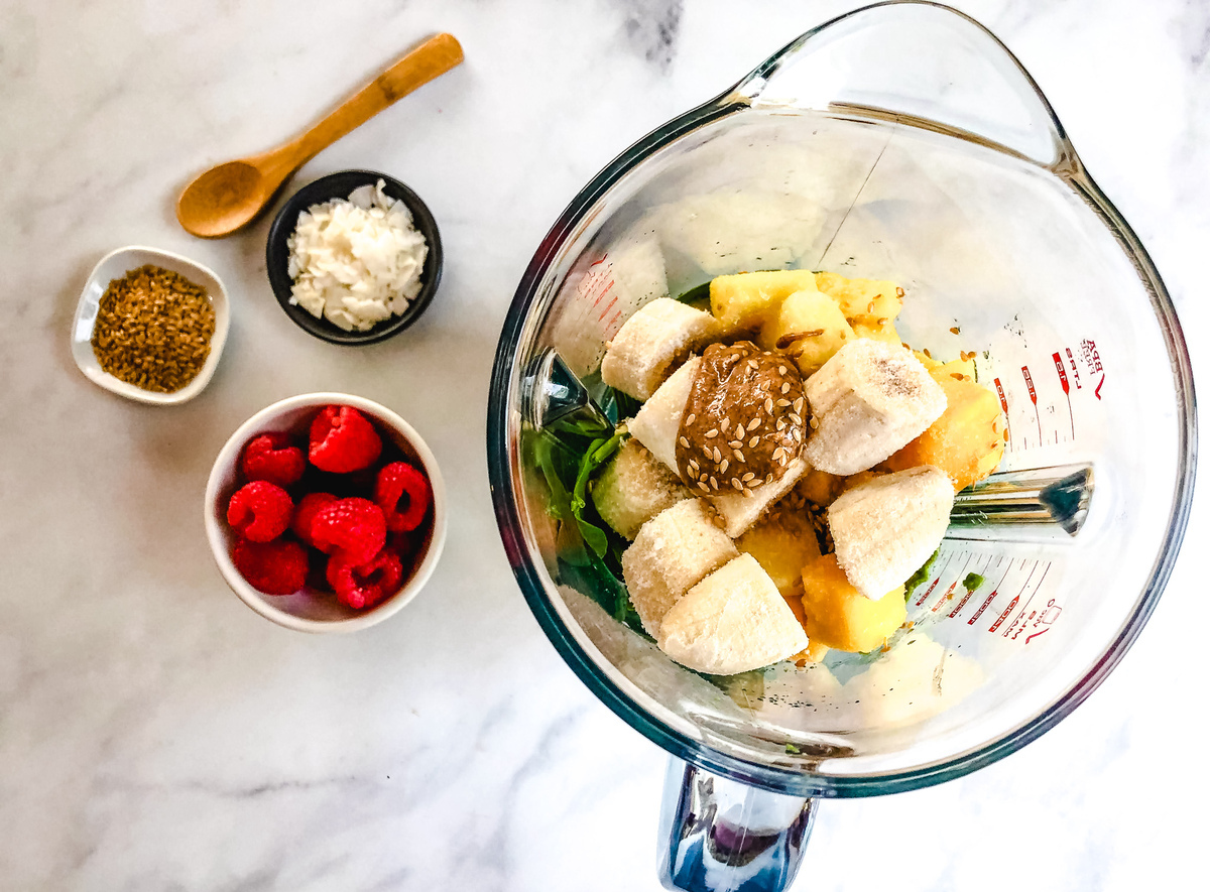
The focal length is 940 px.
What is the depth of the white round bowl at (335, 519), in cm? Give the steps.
Opposite edges: (204, 511), (446, 511)
Real size ≈ 8.4 cm
Size in the image = 446 − 204 = 242 px
Distance = focal length × real size / size in the image = 940 × 8.4 / 242 = 32.6 cm
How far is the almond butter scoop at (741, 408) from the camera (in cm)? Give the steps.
Opposite edges: (741, 341), (741, 491)
Real size ≈ 4.1 cm
Size in the image = 491 − 341 = 150 px
Distance = focal length × real size / size in the image = 940 × 4.1 / 150 = 25.7 cm
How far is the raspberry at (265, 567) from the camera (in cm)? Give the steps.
Opposite edges: (232, 560), (308, 560)
Real size ≈ 2.6 cm
Size in the image = 308 − 232 = 76 px
Distance = focal length × real size / size in the image = 940 × 2.6 / 76 = 32.2 cm
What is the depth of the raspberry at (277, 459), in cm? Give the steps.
Opposite edges: (242, 459), (305, 459)
Real size ≈ 2.2 cm
Size in the image = 305 − 242 = 63 px
Distance = focal length × real size / size in the image = 940 × 2.2 / 63 = 32.8 cm
